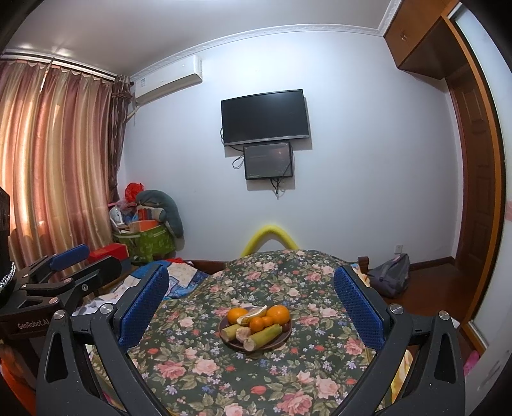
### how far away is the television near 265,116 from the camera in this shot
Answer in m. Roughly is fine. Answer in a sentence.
The estimated depth of the television near 265,116 from the camera is 1.5m.

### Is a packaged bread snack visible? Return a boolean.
False

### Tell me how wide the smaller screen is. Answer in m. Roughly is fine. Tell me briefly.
The true width of the smaller screen is 0.4m.

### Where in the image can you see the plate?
284,339

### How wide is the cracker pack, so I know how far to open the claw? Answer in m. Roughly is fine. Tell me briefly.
I can't see the cracker pack here.

